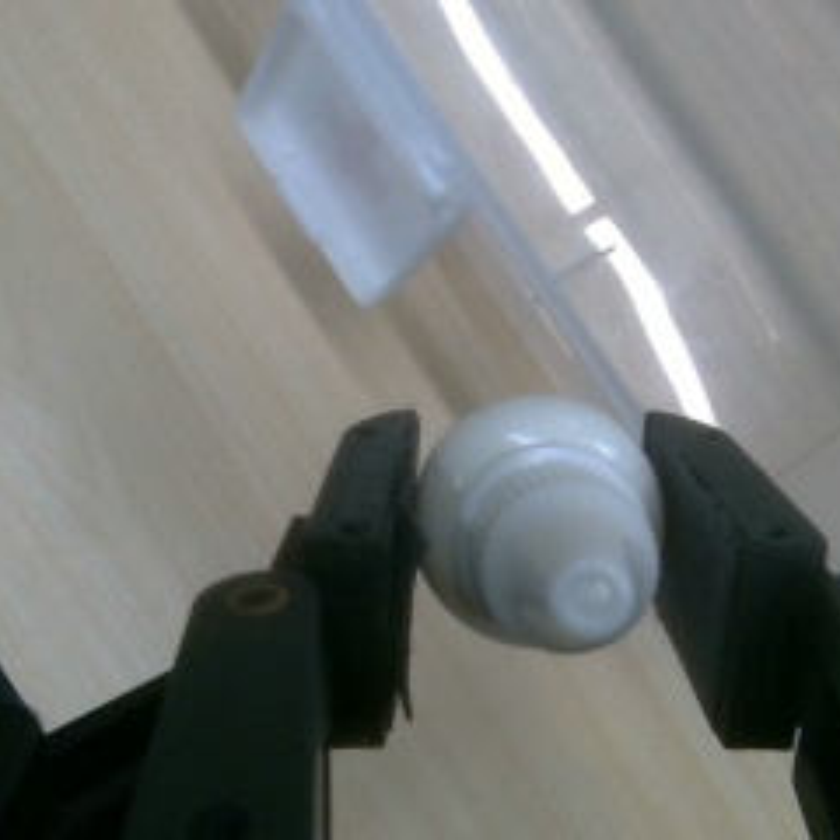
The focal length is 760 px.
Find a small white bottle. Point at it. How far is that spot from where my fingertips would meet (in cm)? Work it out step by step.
Where the fingertips would meet: pixel (517, 464), depth ≈ 11.2 cm
Small white bottle: pixel (537, 491), depth ≈ 8.1 cm
Ahead = object depth - fingertip depth = 8.1 - 11.2 = -3.1 cm
Right of the fingertips ≈ 0.0 cm
Down from the fingertips ≈ 0.1 cm
Distance = √(ahead² + right² + down²) = √((-3.1)² + 0.0² + 0.1²) = 3.1 cm
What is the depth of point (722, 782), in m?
0.268
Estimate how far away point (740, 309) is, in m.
0.269
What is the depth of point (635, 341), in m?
0.268
